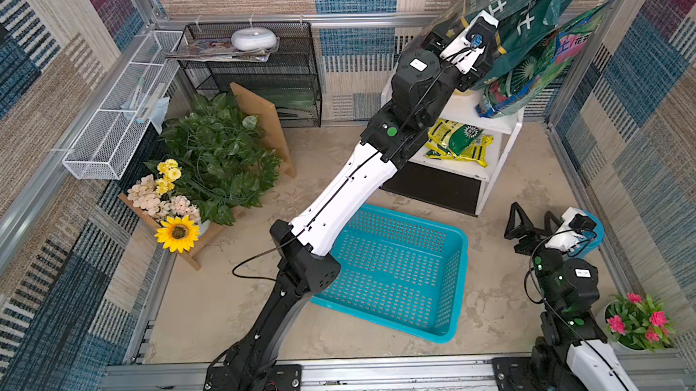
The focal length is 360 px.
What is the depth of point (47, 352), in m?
0.64
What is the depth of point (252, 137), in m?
0.90
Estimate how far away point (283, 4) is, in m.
0.94
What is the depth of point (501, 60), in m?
0.64
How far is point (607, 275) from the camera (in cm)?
90.4
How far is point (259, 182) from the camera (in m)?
0.91
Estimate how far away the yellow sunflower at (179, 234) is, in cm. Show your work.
Endpoints: (166, 221), (192, 247)
Physical size ≈ 7.3 cm
Size in the image = √((192 - 166)² + (247 - 221)²) = 37 px
Depth = focal length × physical size / size in the image = 360 × 7.3 / 37 = 71.0 cm
